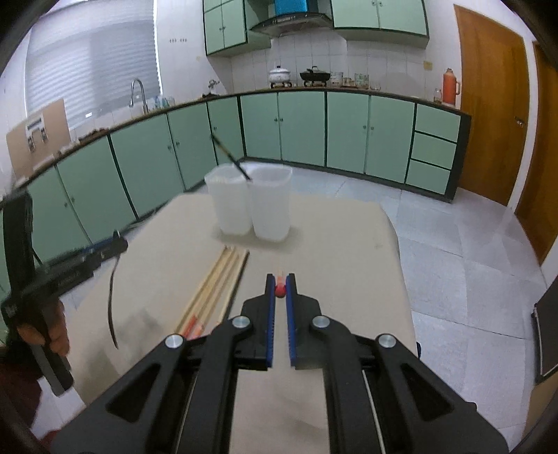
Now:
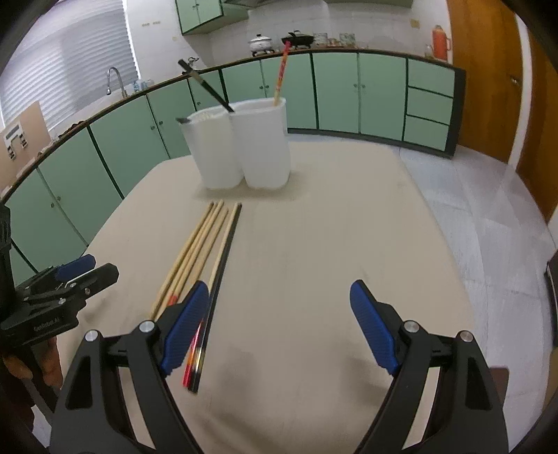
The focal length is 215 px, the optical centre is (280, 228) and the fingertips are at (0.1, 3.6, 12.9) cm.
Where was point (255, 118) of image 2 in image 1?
[266, 189]
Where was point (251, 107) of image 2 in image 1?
[264, 176]
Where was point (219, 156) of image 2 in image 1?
[235, 210]
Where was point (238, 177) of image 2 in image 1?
[248, 227]
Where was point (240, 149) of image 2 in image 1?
[252, 208]
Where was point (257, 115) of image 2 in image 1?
[267, 188]
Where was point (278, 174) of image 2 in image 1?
[280, 230]
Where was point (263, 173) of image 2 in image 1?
[269, 229]
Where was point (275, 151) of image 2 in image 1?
[279, 214]
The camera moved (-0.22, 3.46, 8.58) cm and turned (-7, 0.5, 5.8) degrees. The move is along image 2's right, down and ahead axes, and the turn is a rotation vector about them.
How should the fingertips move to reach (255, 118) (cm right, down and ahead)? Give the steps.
In image 1: (266, 189)
Lens distortion: too large to triangulate
Estimated depth: about 23.2 cm
Right of the camera: about -3.0 cm
Down from the camera: about -13.3 cm
Offset = (right, down, depth) - fingertips = (-3.0, -13.3, 23.2) - (0.1, 3.6, 12.9) = (-3.1, -16.9, 10.3) cm
Would the fingertips close on that exact spot? no
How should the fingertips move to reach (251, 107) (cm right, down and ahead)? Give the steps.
In image 1: (264, 176)
Lens distortion: too large to triangulate
Estimated depth: about 27.7 cm
Right of the camera: about -4.1 cm
Down from the camera: about -17.9 cm
Offset = (right, down, depth) - fingertips = (-4.1, -17.9, 27.7) - (0.1, 3.6, 12.9) = (-4.2, -21.5, 14.8) cm
Would the fingertips close on that exact spot? no
